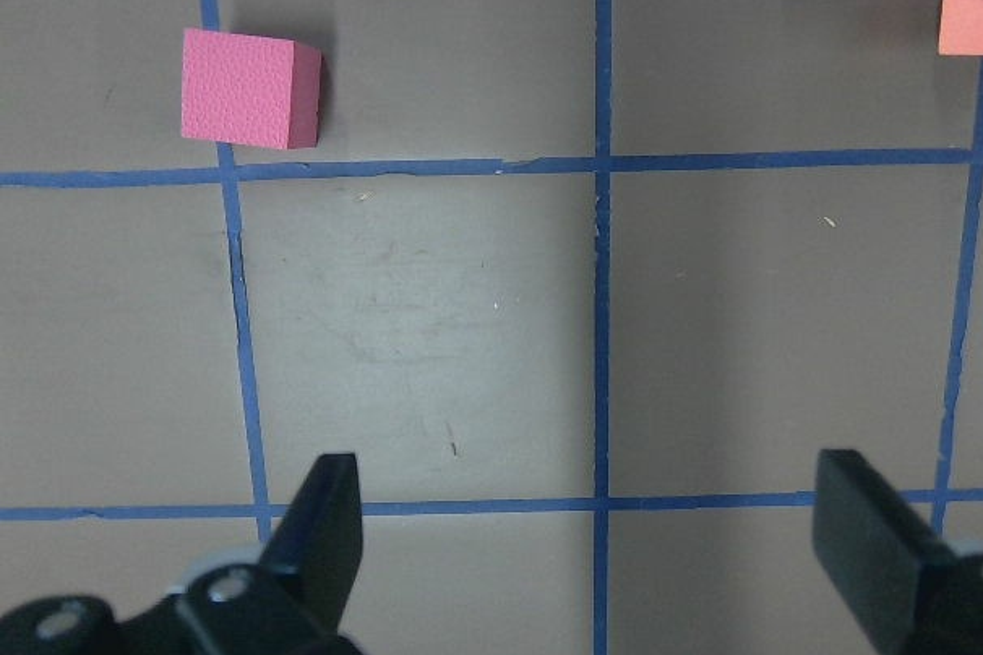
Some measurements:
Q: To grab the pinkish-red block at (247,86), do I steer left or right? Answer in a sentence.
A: In this image, the pinkish-red block at (247,86) sits on the gripper's left.
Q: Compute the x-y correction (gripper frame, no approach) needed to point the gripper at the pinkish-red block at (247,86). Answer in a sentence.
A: Aligning the claw with the pinkish-red block at (247,86) in the tool frame takes 17.5 cm to the left and 8.8 cm up.
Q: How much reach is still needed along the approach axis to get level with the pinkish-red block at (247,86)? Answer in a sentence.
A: Along the gripper's pointing direction, the pinkish-red block at (247,86) lies ahead of the fingertips by 27.9 cm.
